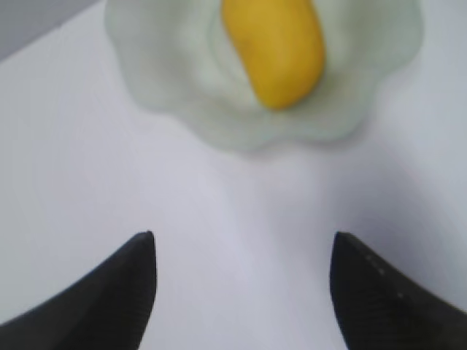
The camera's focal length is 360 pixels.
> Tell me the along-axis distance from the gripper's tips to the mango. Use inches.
about 5.6 inches
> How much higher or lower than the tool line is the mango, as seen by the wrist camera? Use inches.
up 2.7 inches
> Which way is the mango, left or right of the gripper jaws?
right
